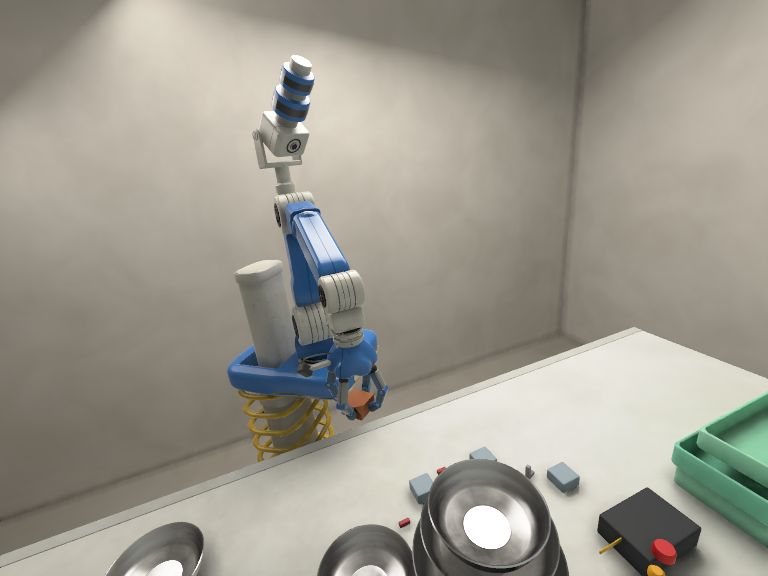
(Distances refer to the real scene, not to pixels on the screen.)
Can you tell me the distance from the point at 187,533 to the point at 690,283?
2.65 metres

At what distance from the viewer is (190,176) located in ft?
5.81

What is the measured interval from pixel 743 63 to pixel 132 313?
10.582 feet

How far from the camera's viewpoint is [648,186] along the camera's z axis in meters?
2.21

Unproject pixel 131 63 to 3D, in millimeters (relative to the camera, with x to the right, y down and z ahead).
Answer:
(-1102, -979, 1569)

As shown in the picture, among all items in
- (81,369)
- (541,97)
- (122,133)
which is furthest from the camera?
(541,97)

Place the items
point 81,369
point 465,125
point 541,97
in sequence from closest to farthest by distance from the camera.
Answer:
point 81,369
point 465,125
point 541,97

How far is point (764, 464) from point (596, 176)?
2.31 metres

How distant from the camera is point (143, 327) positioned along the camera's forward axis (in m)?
1.88

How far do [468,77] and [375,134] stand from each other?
2.265 feet

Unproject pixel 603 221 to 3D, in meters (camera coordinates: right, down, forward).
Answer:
(1.548, -0.469, 2.537)

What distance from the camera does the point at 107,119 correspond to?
159.2cm

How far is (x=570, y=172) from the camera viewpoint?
267.3 centimetres

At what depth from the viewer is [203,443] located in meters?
2.19

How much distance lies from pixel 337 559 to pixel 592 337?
275.6cm

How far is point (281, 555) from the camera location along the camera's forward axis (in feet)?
2.42

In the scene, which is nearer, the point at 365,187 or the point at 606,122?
the point at 365,187

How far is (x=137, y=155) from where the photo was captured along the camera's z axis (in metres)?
1.67

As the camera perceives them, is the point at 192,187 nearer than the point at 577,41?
Yes

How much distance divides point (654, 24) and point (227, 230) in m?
2.61

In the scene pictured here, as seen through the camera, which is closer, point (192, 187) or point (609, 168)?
point (192, 187)

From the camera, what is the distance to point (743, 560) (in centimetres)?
65.0

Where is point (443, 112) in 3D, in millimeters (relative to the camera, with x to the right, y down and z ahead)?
(359, -1058, 2169)
